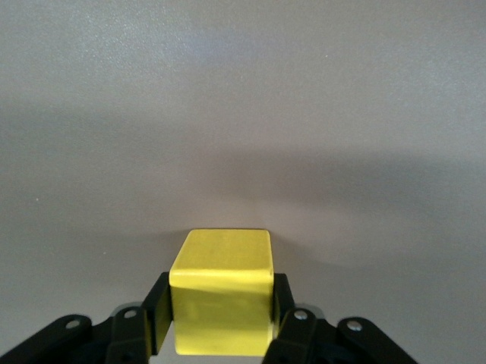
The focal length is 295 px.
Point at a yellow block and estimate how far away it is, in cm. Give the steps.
Position in the image: (222, 299)
Edge pixels: (170, 293), (272, 293)
Size in pixels = 272 - 170 = 102 px
Real size ~ 4.8 cm
Depth = focal length * real size / size in pixels = 295 * 4.8 / 102 = 13.9 cm
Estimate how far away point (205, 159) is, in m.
0.17
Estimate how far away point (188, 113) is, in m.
0.16
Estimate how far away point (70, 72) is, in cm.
16.0
